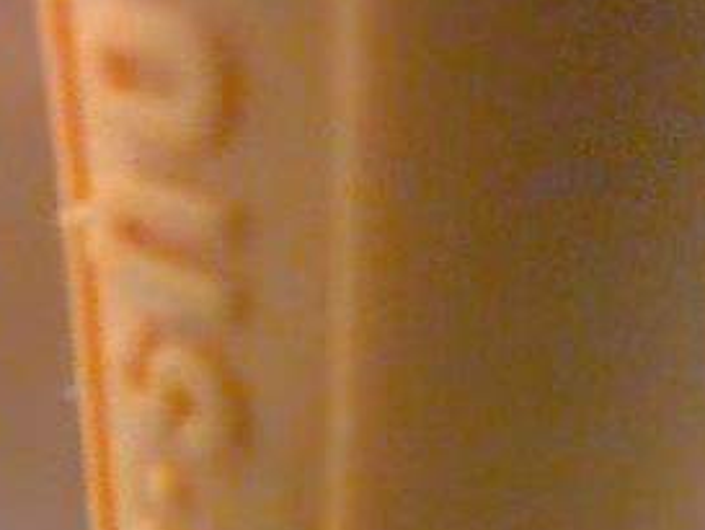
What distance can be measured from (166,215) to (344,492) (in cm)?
1.7

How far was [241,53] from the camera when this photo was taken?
0.049 meters

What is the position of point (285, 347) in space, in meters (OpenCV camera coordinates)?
(-0.003, 0.004, 0.053)

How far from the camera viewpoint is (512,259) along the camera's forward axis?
1.92 inches

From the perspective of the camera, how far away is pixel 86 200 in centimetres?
5.6

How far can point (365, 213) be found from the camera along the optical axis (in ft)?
0.161

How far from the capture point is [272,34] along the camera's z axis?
48 mm

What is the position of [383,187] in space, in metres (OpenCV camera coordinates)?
(0.001, -0.003, 0.049)

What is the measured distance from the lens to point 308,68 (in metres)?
0.048

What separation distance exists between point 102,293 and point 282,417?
12 mm

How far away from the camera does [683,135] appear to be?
4.7 centimetres

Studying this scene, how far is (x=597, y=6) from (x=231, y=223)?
19 mm

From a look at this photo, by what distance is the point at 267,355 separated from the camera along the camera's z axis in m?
0.053

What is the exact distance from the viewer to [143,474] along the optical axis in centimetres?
5.9

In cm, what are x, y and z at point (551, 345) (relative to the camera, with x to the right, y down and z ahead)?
(0.9, 0.4, 5.0)
